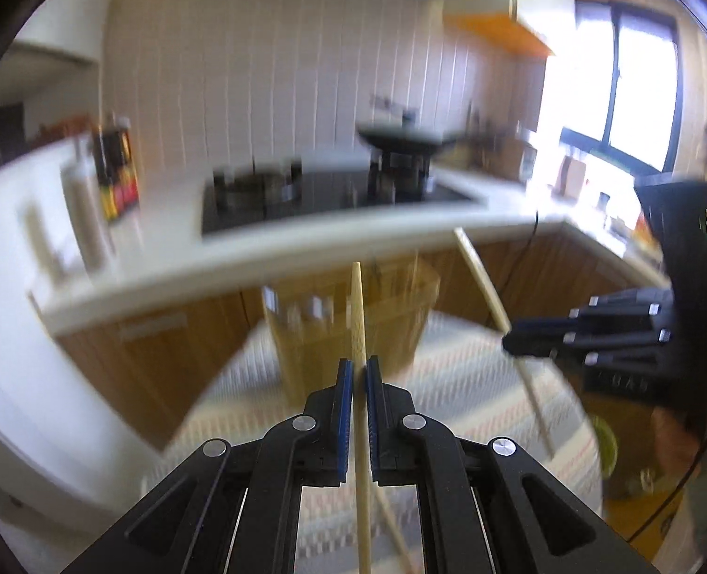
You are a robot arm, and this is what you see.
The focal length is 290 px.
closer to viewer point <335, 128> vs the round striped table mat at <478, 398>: the round striped table mat at <478, 398>
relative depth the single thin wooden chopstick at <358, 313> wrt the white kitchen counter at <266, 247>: -28.4 centimeters
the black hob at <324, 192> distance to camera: 66.5 centimeters
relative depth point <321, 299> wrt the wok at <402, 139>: -33.4 centimeters
